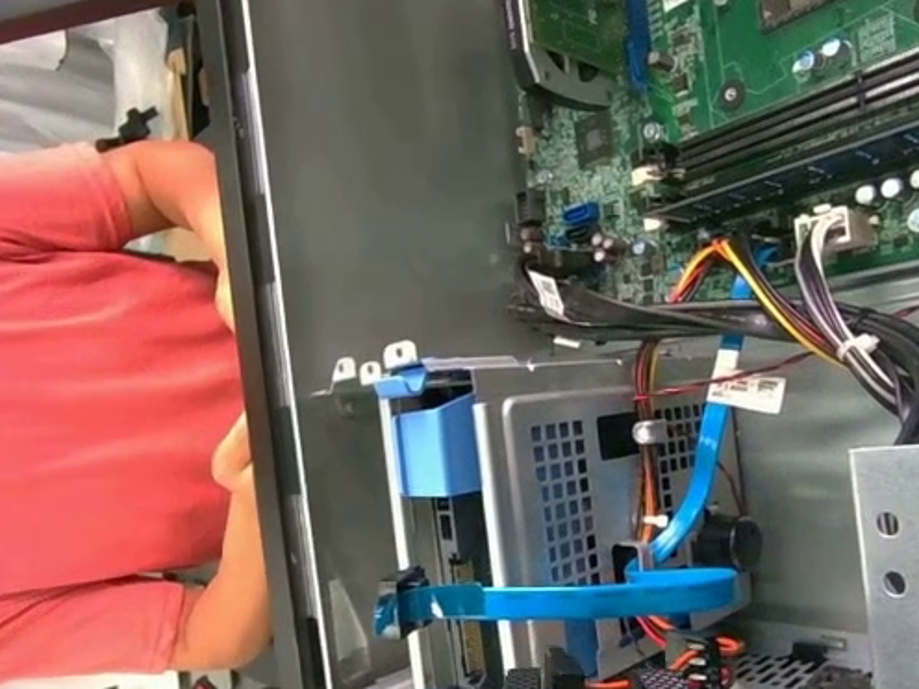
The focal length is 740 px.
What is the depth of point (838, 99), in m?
0.258
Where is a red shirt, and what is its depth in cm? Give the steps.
Pixel: (97, 376)
Endpoints: (96, 154), (96, 671)
Apparent span = 671 - 154 = 517 px
Physical span ≈ 49.8 cm
Distance from the camera = focal length · physical span / apparent span = 740 · 49.8 / 517 = 71.3 cm
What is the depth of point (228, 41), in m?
0.262
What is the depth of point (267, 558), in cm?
27.0
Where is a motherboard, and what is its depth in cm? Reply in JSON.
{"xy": [703, 102], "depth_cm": 30.3}
